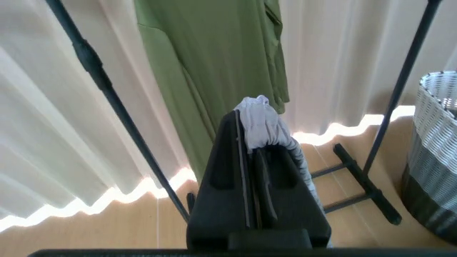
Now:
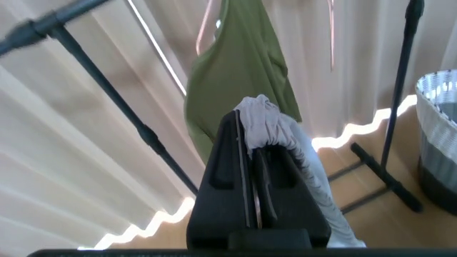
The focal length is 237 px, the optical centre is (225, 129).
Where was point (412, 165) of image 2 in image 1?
[396, 175]
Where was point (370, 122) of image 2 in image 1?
[357, 125]
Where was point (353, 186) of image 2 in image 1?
[330, 189]
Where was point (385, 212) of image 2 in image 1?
[361, 220]
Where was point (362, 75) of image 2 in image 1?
[359, 68]
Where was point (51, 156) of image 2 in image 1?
out of view
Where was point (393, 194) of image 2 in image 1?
[372, 202]
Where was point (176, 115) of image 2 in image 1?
[144, 70]
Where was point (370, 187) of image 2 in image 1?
[348, 192]
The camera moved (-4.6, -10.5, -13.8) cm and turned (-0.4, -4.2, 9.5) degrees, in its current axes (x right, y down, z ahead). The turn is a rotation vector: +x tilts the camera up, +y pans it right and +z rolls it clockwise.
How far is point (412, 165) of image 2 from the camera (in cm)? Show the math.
Match in image 1: (396, 175)
Lens distortion: small
Without the rotation = (396, 175) rotated by (0.4, 4.2, -9.5) degrees = (429, 144)
Disparity in y = 144 - 165 = -21 px
Pixels from centre = 144 - 129 = 15 px
Depth = (focal length * move down - pixels from centre * move ahead) / disparity = (237 * (-10.5) - 15 * (-13.8)) / (-21) = (-2488.5 - (-207)) / (-21) = -2281.5 / (-21) = 108.6 cm
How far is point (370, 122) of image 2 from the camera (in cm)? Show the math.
Match in image 1: (357, 125)
Lens distortion: small
Without the rotation = (357, 125) rotated by (0.4, 4.2, -9.5) degrees = (378, 99)
Disparity in y = 99 - 122 = -23 px
Pixels from centre = 99 - 129 = -30 px
Depth = (focal length * move down - pixels from centre * move ahead) / disparity = (237 * (-10.5) - (-30) * (-13.8)) / (-23) = (-2488.5 - 414) / (-23) = -2902.5 / (-23) = 126.2 cm
